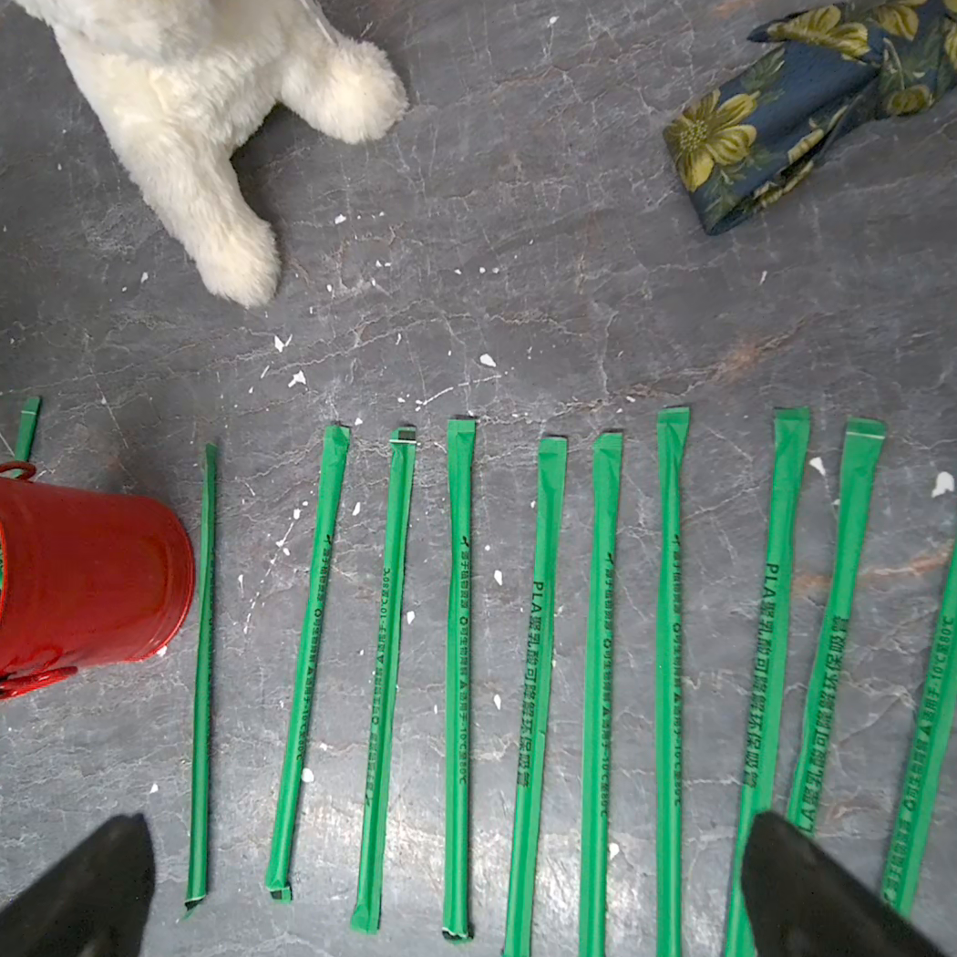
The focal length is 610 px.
[request] How far ahead of the fingertips, in the direction they point, is the floral cloth at <844, 79>?
[reply] 24.2cm.
[request] How should I move, left or right, to get my gripper in line with the floral cloth at <844, 79>?
[reply] Right.
